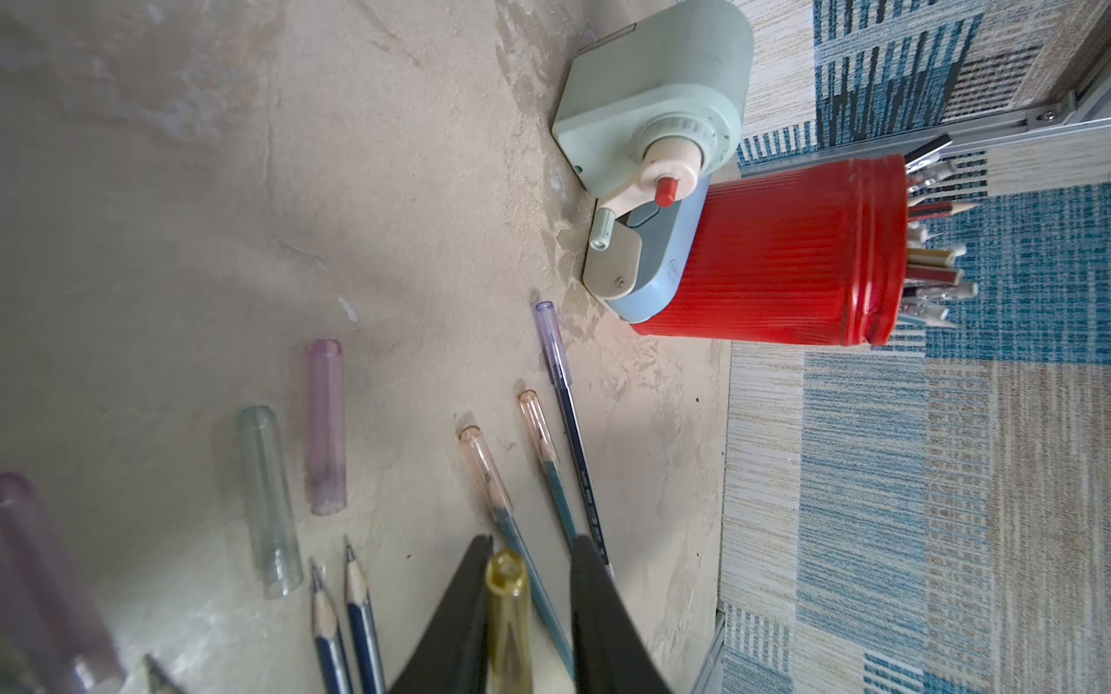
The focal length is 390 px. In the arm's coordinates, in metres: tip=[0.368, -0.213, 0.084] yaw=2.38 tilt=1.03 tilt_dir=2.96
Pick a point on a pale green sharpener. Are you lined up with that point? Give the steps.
Pale green sharpener: at (657, 82)
Spot straight below the gripper: (383, 497)
Error right in the picture ≈ 0.091 m
Error up in the picture ≈ 0.156 m
Picture right, in the arm's axes = (cos(yaw), sin(yaw)) = (cos(2.38), sin(2.38)) = (-0.724, 0.690)
Picture up, in the arm's axes = (-sin(yaw), cos(yaw)) = (-0.690, -0.724)
Move = error right · picture right + error up · picture up = 0.091 · (-0.724, 0.690) + 0.156 · (-0.690, -0.724) = (-0.174, -0.050) m
Target = tip + move = (0.368, -0.213) + (-0.174, -0.050) = (0.194, -0.263) m
Distance to move = √((-0.174)² + (-0.050)²) = 0.181 m
Lined up (within 0.02 m)? 0.181 ≥ 0.02, so no
